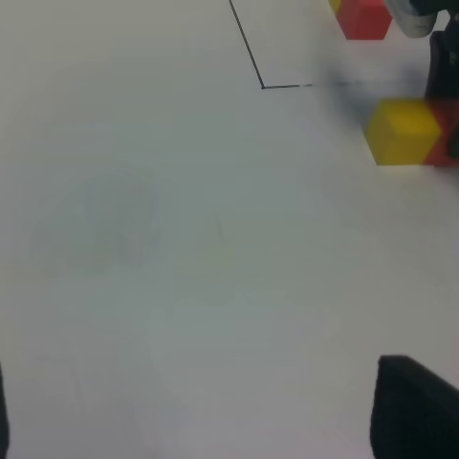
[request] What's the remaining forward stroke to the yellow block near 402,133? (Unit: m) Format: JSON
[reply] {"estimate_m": 0.349}
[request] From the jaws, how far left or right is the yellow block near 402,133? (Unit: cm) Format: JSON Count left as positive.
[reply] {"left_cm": -17.3}
